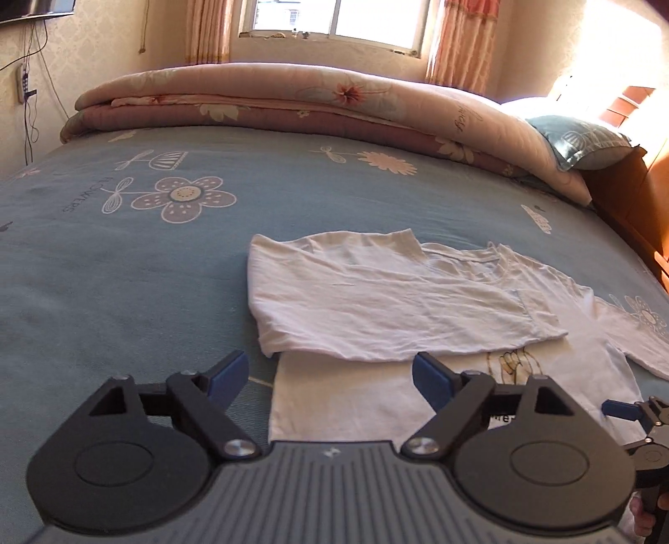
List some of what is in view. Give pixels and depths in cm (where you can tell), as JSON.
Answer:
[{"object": "rolled quilt", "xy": [292, 104], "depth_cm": 79.0}, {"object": "window", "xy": [334, 21]}, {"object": "blue flowered bed", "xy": [125, 272], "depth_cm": 30.0}]

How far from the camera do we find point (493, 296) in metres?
0.359

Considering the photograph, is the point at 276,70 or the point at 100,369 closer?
the point at 100,369

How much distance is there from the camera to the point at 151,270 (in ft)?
1.011

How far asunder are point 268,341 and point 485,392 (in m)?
0.189

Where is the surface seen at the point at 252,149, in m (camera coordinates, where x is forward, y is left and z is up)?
(0.662, 0.183, 0.310)

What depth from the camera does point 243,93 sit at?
0.770m

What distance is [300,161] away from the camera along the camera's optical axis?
2.035 feet

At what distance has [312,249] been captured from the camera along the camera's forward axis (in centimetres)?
37.1

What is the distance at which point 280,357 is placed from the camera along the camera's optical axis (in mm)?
246

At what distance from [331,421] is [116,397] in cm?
17.0

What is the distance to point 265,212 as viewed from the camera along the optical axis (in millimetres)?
436

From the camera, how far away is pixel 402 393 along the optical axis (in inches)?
9.54

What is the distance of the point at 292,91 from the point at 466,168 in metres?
0.555

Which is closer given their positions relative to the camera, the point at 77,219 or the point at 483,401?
the point at 483,401

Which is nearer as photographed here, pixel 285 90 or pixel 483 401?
pixel 483 401

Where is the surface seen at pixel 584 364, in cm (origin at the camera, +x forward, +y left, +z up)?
(28.3, -31.5, -10.1)

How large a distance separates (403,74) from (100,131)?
2.061 meters
